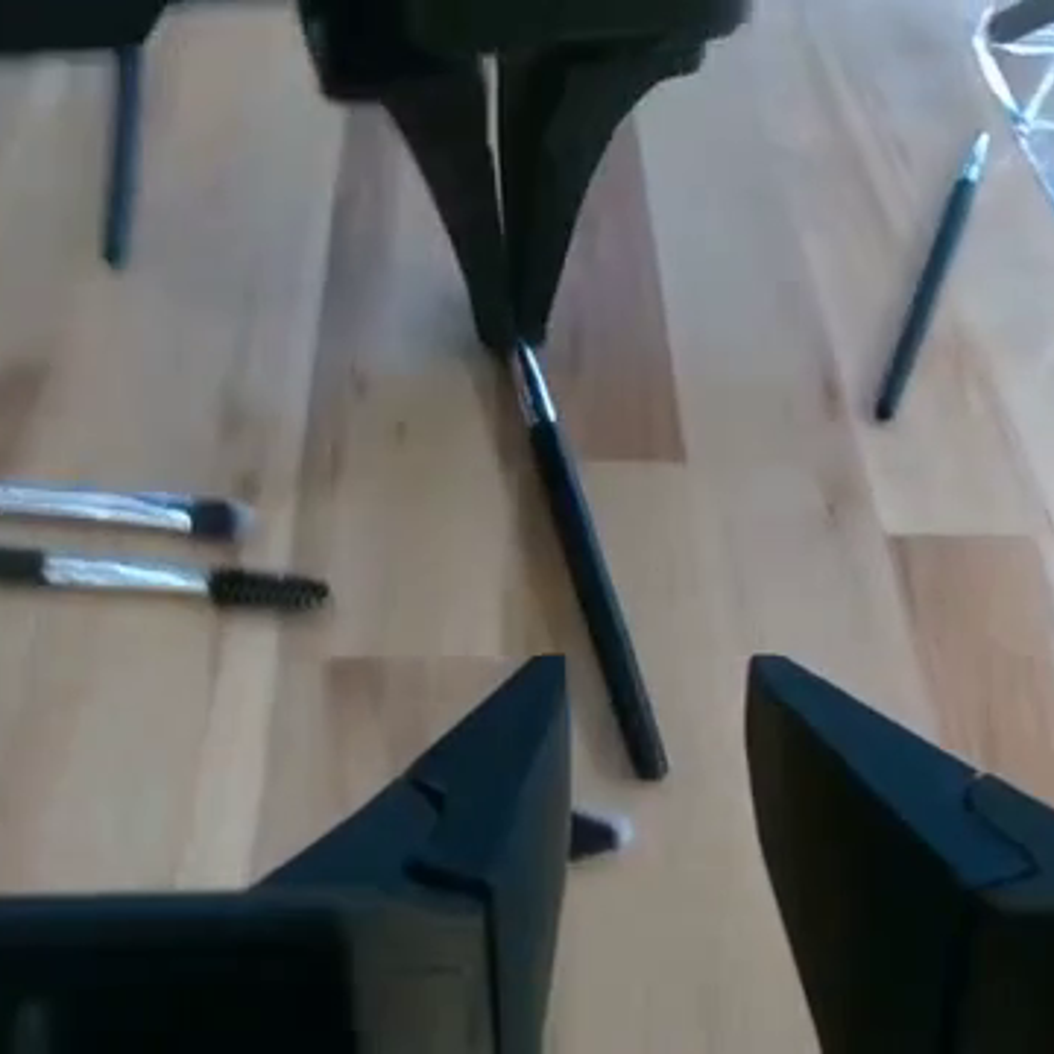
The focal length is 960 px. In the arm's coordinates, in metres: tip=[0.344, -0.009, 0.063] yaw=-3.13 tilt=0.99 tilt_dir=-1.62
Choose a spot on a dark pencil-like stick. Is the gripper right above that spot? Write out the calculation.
Dark pencil-like stick: at (575, 528)
Spot straight below the gripper: (602, 881)
Error right in the image ≈ -0.005 m
Error up in the image ≈ 0.073 m
Image right, in the arm's axes = (cos(yaw), sin(yaw)) = (cos(-3.13), sin(-3.13)) = (-1.000, -0.012)
Image up, in the arm's axes = (-sin(yaw), cos(yaw)) = (0.012, -1.000)
Move = error right * image right + error up * image up = -0.005 * (-1.000, -0.012) + 0.073 * (0.012, -1.000) = (0.006, -0.073) m
Goal = tip + move = (0.344, -0.009) + (0.006, -0.073) = (0.350, -0.082) m
Distance to move = sqrt(0.006^2 + (-0.073)^2) = 0.073 m
Lined up (within 0.02 m)? 0.073 >= 0.02, so no
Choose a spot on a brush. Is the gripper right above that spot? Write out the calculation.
Brush: at (235, 587)
Spot straight below the gripper: (602, 881)
Error right in the image ≈ -0.073 m
Error up in the image ≈ 0.053 m
Image right, in the arm's axes = (cos(yaw), sin(yaw)) = (cos(-3.13), sin(-3.13)) = (-1.000, -0.012)
Image up, in the arm's axes = (-sin(yaw), cos(yaw)) = (0.012, -1.000)
Move = error right * image right + error up * image up = -0.073 * (-1.000, -0.012) + 0.053 * (0.012, -1.000) = (0.074, -0.052) m
Goal = tip + move = (0.344, -0.009) + (0.074, -0.052) = (0.418, -0.061) m
Distance to move = sqrt(0.074^2 + (-0.052)^2) = 0.090 m
Lined up (within 0.02 m)? 0.090 >= 0.02, so no
